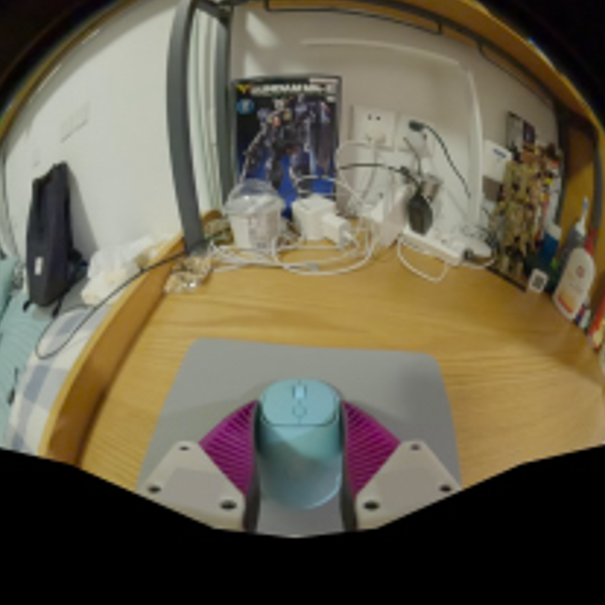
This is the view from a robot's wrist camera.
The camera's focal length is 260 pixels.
Query: Is the gap between the camera and the spot at 141,445 smaller than 70 mm?
Result: no
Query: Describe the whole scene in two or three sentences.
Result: A wooden desk stands against a white wall, with a gray mat at the front and a light blue computer mouse between the gripper's magenta-ribbed fingers. Toward the back are tangled white cables, chargers, a plastic cup-like container and a dark box with robot artwork, while bottles and a gold-colored figure stand on the right. On the left, past the desk's edge, a black bag leans against the wall beside checkered fabric.
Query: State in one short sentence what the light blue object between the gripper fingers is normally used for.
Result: It is a computer mouse, used to move the pointer and click on things on a screen.
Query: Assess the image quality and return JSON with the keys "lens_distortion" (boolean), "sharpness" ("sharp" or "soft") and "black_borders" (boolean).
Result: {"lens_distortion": true, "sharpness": "soft", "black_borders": true}
Query: Pick the nearer of the wooden desk located at 407,331 and the boxed model kit located at 287,132.
Result: wooden desk
